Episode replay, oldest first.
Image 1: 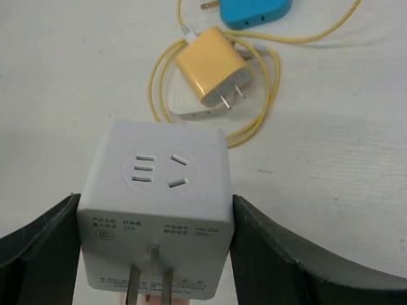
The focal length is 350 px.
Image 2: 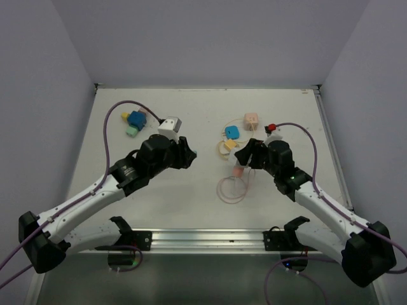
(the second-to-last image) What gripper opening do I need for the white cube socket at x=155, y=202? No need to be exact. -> 55 mm
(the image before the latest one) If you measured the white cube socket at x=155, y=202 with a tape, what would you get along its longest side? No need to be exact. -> 77 mm
